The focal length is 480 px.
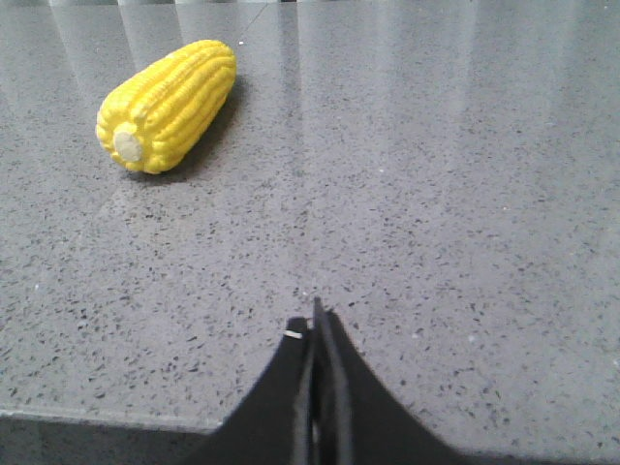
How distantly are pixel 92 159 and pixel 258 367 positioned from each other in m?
0.20

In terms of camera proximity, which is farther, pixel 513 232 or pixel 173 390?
pixel 513 232

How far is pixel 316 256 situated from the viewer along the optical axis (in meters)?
0.21

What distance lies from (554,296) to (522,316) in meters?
0.02

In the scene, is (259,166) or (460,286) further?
(259,166)

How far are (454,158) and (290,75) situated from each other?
0.630 ft

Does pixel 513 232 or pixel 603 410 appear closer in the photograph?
pixel 603 410

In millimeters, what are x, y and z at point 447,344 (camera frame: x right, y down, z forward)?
(50, 44, 172)

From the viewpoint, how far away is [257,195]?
0.850 feet

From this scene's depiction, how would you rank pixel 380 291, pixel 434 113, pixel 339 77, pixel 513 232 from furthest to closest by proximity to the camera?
pixel 339 77 → pixel 434 113 → pixel 513 232 → pixel 380 291

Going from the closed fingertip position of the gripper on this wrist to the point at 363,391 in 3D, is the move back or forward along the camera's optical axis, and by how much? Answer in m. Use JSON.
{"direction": "back", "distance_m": 0.037}

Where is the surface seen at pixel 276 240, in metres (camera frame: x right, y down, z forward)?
(-0.014, 0.009, 0.226)

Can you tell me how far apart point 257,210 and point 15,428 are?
0.14 metres

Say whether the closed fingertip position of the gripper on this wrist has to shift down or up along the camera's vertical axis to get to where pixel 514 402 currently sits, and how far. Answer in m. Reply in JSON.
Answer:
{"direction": "down", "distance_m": 0.025}

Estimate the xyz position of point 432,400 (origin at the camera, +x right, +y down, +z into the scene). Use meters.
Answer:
(0.040, 0.058, 0.154)

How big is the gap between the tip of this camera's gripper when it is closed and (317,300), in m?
0.07

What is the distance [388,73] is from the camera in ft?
1.35

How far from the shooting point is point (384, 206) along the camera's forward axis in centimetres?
24.6

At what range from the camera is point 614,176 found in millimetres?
259

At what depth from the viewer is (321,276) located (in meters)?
0.20

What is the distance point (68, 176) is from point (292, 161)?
0.13 meters

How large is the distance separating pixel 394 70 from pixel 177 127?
0.23 meters

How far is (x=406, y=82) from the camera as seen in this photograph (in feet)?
1.28

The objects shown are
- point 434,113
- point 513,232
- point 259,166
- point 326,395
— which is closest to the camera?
point 326,395

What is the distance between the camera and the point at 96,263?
0.713 ft

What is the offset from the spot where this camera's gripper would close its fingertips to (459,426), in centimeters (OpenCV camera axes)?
(4.4, 3.1, 3.0)

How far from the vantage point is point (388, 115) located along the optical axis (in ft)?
1.11
